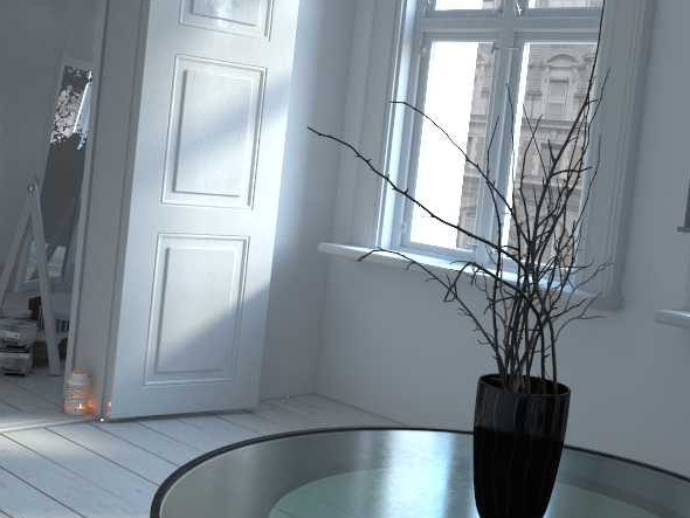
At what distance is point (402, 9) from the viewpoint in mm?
4593

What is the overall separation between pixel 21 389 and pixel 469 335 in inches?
76.7

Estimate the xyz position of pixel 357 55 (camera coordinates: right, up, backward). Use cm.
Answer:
(6, 96, -487)

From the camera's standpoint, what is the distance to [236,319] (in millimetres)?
4492

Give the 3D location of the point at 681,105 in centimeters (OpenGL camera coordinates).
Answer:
(122, 55, -366)

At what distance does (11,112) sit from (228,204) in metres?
3.21

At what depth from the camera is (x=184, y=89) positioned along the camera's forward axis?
13.8ft

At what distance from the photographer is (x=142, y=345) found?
14.0ft

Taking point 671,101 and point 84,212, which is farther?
point 84,212

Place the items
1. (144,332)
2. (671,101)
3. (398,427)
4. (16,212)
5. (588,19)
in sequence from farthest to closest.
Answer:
(16,212) → (144,332) → (588,19) → (671,101) → (398,427)

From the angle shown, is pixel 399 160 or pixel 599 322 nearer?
pixel 599 322

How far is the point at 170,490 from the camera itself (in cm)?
202

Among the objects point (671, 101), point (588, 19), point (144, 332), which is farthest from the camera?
point (144, 332)

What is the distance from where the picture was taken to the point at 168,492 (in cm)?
201

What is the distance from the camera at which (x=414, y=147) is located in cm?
468

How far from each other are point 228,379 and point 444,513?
2582mm

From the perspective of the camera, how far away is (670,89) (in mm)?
3690

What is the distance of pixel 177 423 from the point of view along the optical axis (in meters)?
4.33

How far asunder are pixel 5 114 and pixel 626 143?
4.63 metres

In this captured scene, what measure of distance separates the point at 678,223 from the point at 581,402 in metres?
0.80

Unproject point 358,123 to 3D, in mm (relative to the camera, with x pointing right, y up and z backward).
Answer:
(64, 639, -4864)

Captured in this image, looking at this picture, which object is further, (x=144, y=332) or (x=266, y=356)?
(x=266, y=356)

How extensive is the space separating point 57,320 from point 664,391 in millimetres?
2869
